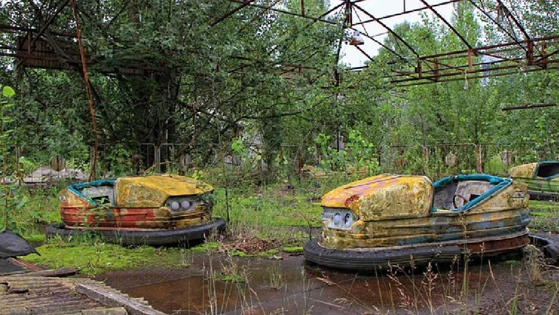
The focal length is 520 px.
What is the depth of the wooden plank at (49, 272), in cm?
319.3
